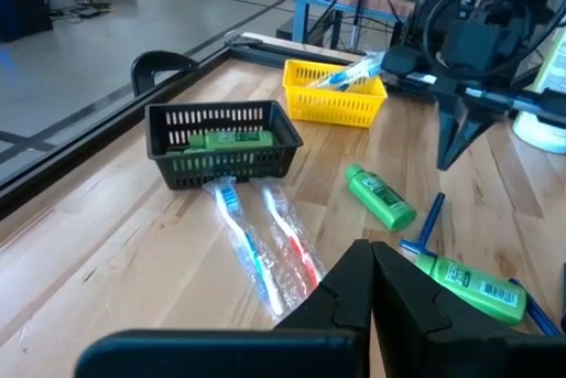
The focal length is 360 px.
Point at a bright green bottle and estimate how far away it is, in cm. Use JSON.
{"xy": [377, 196], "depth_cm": 39.2}
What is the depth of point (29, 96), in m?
2.084
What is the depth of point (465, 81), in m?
0.319
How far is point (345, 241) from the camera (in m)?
0.362
